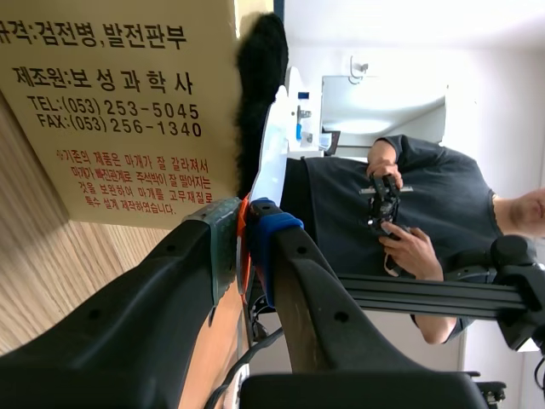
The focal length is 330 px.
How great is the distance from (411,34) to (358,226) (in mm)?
1821

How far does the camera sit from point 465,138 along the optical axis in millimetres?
2357

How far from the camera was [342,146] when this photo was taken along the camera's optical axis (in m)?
2.944

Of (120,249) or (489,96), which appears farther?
(489,96)

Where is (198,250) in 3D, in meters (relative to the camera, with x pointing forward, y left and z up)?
(0.085, 0.020, -0.012)

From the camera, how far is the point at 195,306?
0.288 feet

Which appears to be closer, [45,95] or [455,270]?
[45,95]

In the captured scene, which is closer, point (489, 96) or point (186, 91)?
point (186, 91)

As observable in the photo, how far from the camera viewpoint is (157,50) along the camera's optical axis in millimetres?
117

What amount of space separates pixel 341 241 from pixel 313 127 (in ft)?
5.405

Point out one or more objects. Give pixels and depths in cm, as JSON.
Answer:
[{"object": "disc", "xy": [274, 145], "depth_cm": 14.4}, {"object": "person", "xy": [426, 214], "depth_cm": 93.6}]

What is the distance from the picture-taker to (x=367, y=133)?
3.032 m

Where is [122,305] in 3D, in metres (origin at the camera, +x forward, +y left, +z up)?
(0.062, 0.029, -0.019)

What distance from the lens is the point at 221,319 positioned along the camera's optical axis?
536mm

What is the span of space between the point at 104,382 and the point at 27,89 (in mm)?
138

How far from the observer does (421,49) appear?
2342mm

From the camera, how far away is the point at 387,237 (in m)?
0.838

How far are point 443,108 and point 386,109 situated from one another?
1.518ft
